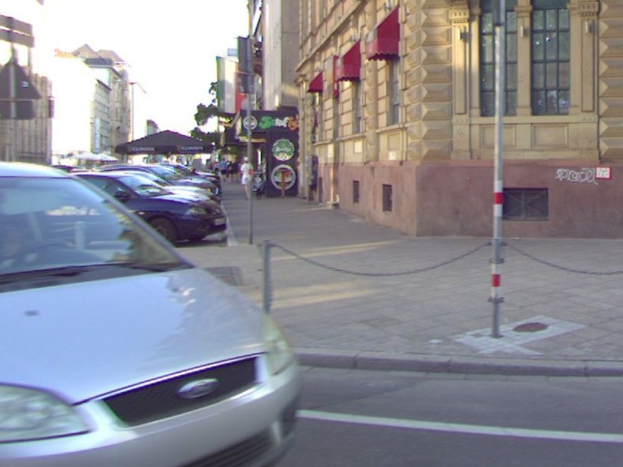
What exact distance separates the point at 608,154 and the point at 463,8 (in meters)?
3.51

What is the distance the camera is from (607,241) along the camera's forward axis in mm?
11207

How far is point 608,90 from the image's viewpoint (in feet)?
39.3

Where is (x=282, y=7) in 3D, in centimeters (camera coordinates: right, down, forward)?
(-119, -906, 3215)

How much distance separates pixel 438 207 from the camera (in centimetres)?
1338

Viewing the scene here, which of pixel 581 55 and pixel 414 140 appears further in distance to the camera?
pixel 414 140

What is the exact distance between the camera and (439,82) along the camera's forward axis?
13210mm

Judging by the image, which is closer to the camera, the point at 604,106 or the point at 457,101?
the point at 604,106

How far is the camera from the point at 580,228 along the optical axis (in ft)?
40.3

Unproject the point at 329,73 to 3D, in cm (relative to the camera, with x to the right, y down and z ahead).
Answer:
(55, -461, 2304)

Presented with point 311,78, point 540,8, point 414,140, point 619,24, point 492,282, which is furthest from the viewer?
point 311,78

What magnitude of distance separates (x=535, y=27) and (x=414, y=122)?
2701mm

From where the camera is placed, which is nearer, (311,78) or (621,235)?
(621,235)

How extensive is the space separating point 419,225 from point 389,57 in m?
4.39

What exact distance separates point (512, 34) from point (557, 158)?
226cm

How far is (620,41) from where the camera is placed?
38.3 feet

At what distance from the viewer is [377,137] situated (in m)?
17.3

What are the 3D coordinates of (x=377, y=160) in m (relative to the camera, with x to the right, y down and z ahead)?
(1.48, -1.56, 17.16)

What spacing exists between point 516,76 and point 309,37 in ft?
54.4

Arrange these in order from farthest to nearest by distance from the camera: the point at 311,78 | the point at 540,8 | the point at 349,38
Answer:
1. the point at 311,78
2. the point at 349,38
3. the point at 540,8

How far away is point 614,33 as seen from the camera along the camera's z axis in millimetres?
11847

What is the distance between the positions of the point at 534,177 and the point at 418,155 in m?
2.22

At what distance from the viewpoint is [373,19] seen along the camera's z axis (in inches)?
675
